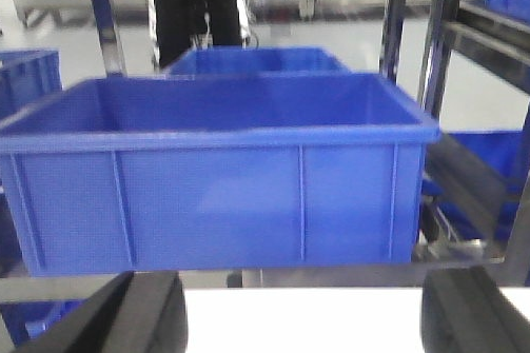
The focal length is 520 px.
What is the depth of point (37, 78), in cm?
100.2
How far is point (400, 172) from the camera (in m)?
0.550
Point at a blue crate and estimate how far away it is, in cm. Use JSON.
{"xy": [275, 169], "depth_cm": 53.6}
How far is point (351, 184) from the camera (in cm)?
55.1
